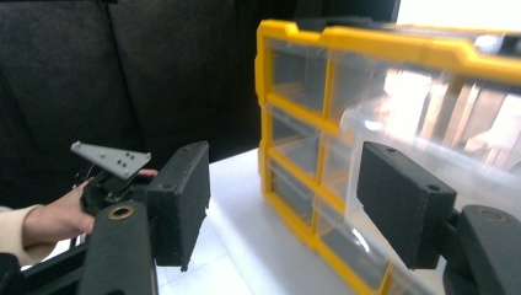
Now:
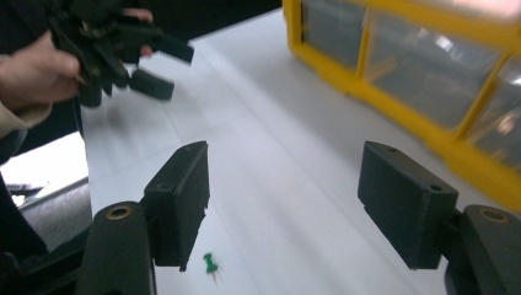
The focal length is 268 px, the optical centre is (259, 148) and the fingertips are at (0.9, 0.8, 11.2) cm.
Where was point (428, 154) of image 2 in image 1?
out of view
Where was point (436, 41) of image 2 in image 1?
[353, 231]
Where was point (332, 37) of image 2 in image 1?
[293, 197]
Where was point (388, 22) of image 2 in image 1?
[327, 210]
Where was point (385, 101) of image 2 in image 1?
[330, 256]
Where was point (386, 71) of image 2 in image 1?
[330, 230]
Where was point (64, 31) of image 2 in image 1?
[95, 201]
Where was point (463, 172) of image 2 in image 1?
out of view
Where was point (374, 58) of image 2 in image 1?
[322, 220]
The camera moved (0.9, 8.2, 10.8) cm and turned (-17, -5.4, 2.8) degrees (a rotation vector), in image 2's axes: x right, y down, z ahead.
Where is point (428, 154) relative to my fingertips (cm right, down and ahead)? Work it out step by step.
In image 1: out of view, so can't triangulate
Depth ~ 25.4 cm
Right of the camera ~ 16.2 cm
Down from the camera ~ 0.6 cm
From the fingertips = (right, down, depth) - fingertips = (16.2, 0.6, 25.4) - (0.9, 0.8, 11.2) = (15.3, -0.2, 14.2) cm
Between the fingers? no
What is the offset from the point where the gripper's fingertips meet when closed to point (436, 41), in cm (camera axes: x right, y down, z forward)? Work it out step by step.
In image 1: (353, 231)
Lens distortion: small
Corrected for the turn = (353, 231) rotated by (17, 5.4, -2.8) degrees = (380, 145)
Parallax in y = 145 - 41 = 104 px
Pixels from centre = 145 - 148 = -3 px
Depth = (focal length * move down - pixels from centre * move ahead) / parallax = (268 * 8.2 - (-3) * 10.8) / 104 = (2197.6 - (-32.4)) / 104 = 2230 / 104 = 21.4 cm
Right of the camera ~ 14.4 cm
Down from the camera ~ -8.7 cm
From the fingertips = (right, down, depth) - fingertips = (14.4, -8.7, 21.4) - (0.9, 0.8, 11.2) = (13.5, -9.5, 10.2) cm
Between the fingers? no
